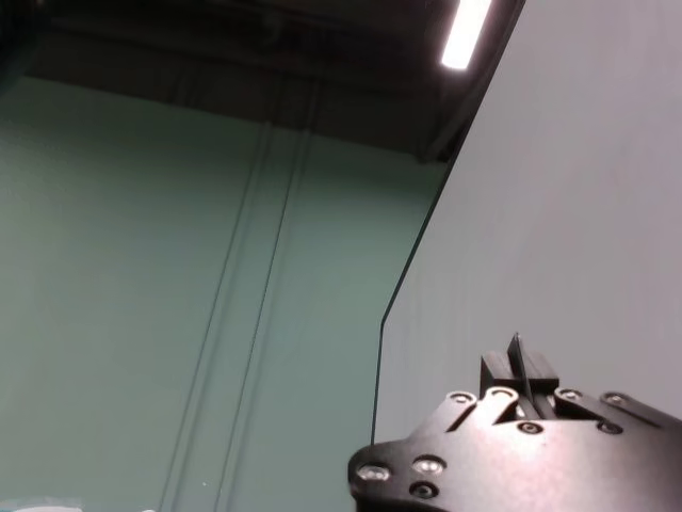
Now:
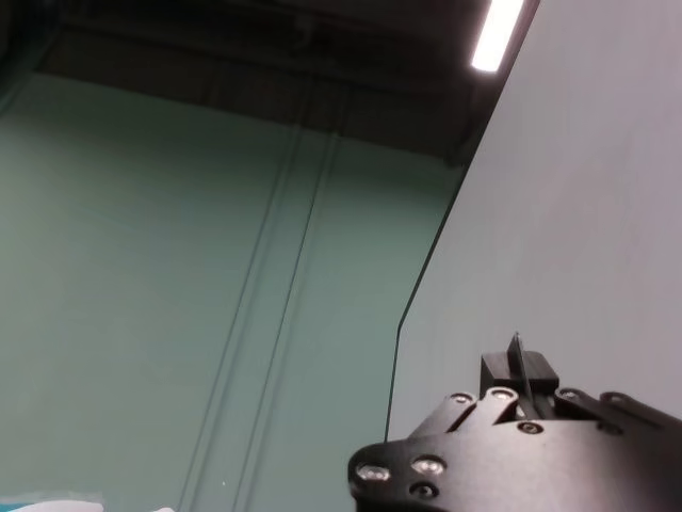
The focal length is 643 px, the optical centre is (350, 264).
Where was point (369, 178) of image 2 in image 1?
[342, 175]
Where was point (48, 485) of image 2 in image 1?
[25, 492]
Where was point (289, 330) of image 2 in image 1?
[266, 328]
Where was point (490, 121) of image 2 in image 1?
[474, 121]
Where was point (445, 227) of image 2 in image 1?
[429, 225]
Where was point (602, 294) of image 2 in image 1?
[605, 293]
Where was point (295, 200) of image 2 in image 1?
[269, 198]
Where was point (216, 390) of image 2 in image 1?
[194, 391]
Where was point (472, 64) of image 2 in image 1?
[441, 61]
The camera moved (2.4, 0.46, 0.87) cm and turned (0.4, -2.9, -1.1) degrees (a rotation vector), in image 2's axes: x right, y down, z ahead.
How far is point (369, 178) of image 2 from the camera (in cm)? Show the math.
In image 1: (342, 175)
Lens distortion: small
With the camera's turn undone = (342, 175) rotated by (-0.4, 2.9, 1.1) degrees = (376, 180)
Shift in x = 376 - 369 = 7 px, too small to triangulate
Depth by eye: about 218.0 cm
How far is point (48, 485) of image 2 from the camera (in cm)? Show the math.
In image 1: (25, 492)
Lens distortion: small
With the camera's turn undone = (25, 492) rotated by (-0.4, 2.9, 1.1) degrees = (60, 486)
Shift in x = 60 - 48 = 12 px
Pixels from centre = 60 - 350 = -290 px
Depth = (focal length * move right - pixels from centre * move ahead) / shift = (643 * 2.4 - (-290) * 0.87) / 12 = (1543.2 - (-252.3)) / 12 = 1795.5 / 12 = 149.6 cm
